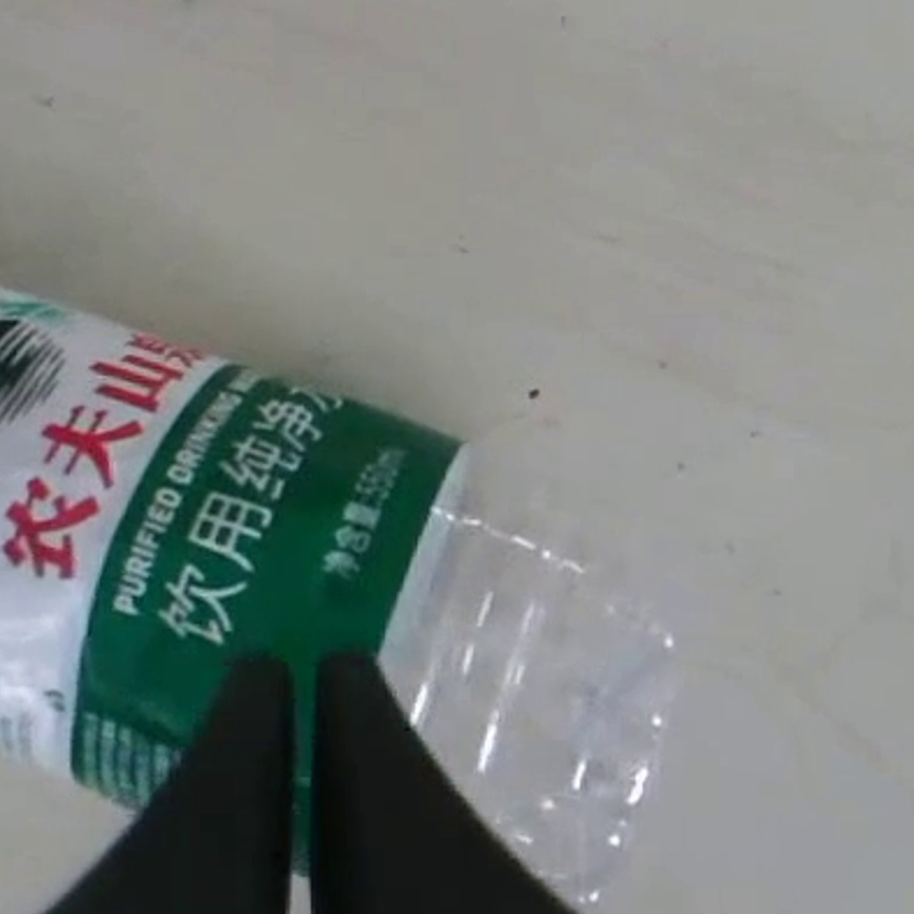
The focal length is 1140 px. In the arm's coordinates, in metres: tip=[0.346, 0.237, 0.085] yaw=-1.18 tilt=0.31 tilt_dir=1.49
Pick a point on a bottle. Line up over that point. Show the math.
Bottle: at (10, 513)
Spot straight below the gripper: (384, 596)
Error right in the image: about -0.056 m
Error up in the image: about 0.008 m
Image right, in the arm's axes = (cos(yaw), sin(yaw)) = (cos(-1.18), sin(-1.18)) = (0.381, -0.925)
Image up, in the arm's axes = (-sin(yaw), cos(yaw)) = (0.925, 0.381)
Move = error right * image right + error up * image up = -0.056 * (0.381, -0.925) + 0.008 * (0.925, 0.381) = (-0.014, 0.055) m
New position = tip + move = (0.346, 0.237) + (-0.014, 0.055) = (0.332, 0.292) m
Length of the move = sqrt((-0.014)^2 + 0.055^2) = 0.057 m
Already lined up (within 0.02 m)? 0.057 >= 0.02, so no
